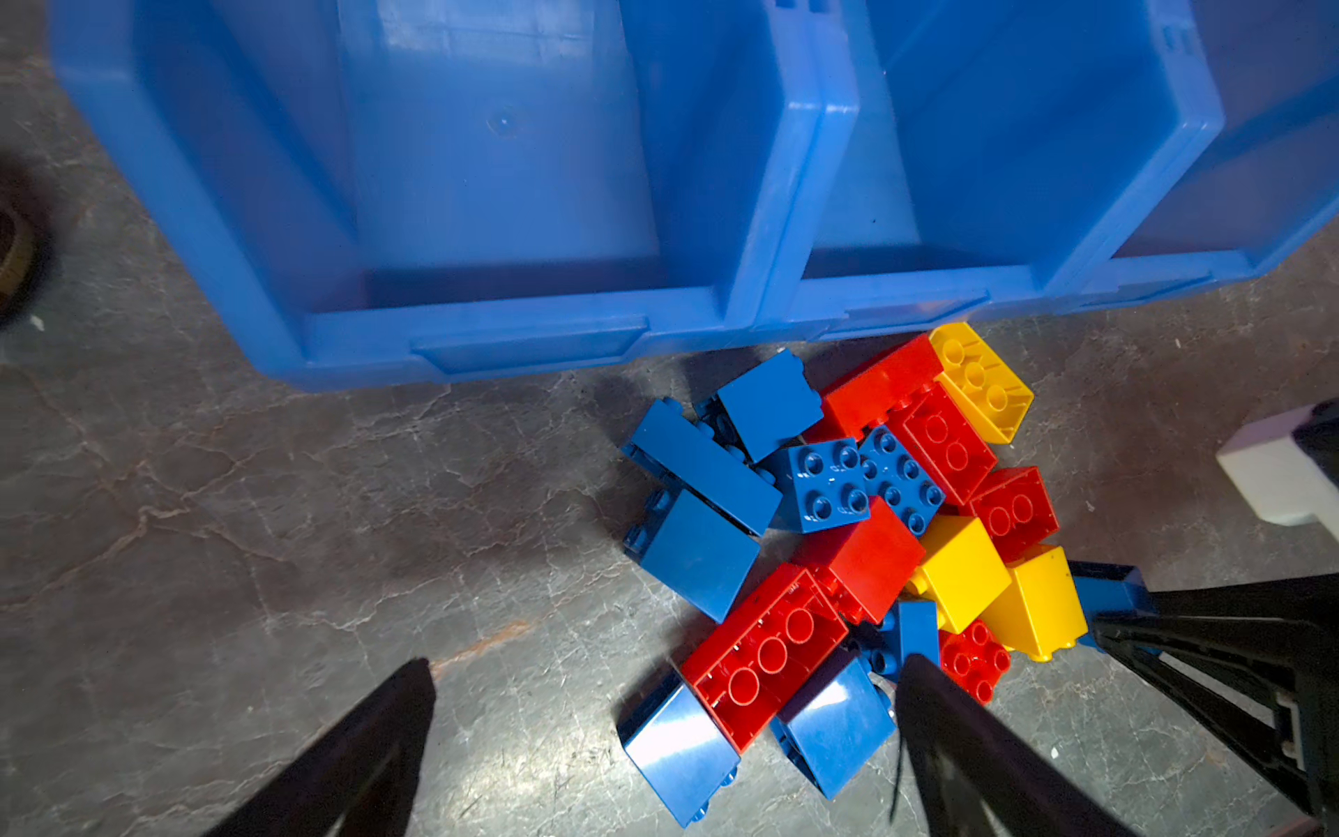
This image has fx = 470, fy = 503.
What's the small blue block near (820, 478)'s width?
3.5 cm.
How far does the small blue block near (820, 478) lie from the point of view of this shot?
18.8 cm.
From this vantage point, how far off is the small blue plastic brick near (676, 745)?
17.9 cm.
